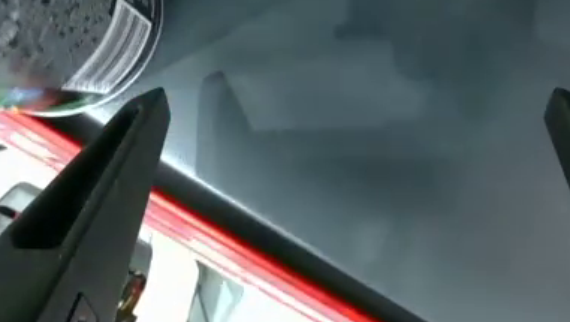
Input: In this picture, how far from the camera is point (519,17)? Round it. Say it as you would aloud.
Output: seventeen centimetres
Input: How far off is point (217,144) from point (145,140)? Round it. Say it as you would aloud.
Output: five centimetres
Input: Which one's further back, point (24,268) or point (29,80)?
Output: point (29,80)
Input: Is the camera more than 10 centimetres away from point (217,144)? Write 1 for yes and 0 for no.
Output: 1
